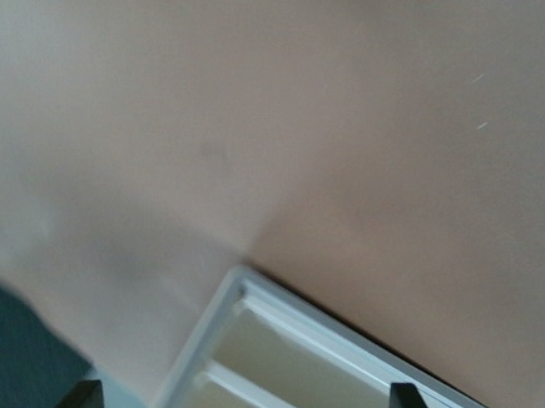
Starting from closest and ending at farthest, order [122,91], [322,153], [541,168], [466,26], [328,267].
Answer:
[466,26] < [541,168] < [322,153] < [122,91] < [328,267]

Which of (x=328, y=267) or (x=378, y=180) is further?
(x=328, y=267)

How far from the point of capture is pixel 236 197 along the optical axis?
0.360 meters

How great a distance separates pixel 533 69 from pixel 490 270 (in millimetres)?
135

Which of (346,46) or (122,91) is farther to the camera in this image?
(122,91)

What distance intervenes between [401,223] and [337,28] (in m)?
0.129

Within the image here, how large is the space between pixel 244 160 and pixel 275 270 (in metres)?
0.110

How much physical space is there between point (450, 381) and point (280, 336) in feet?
0.490

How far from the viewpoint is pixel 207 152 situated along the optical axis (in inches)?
13.46

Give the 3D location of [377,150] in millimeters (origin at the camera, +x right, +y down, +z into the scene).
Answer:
(61, -31, 282)

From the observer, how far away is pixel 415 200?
0.964ft

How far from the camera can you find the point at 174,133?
0.344 meters

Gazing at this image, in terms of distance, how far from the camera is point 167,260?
0.460 metres

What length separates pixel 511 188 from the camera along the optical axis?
26.2cm

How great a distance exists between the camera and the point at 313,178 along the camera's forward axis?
316mm

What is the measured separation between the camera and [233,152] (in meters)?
0.331

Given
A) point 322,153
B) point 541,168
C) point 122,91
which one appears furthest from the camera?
point 122,91

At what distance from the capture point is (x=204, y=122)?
325mm

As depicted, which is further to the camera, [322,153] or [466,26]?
[322,153]

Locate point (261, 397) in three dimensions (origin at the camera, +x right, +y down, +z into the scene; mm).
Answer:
(-8, 141, 346)

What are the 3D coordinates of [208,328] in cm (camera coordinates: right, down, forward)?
(-4.7, 9.2, 35.6)

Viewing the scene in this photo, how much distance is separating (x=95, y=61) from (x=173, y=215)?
13.6cm

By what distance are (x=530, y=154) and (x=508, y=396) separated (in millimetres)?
233
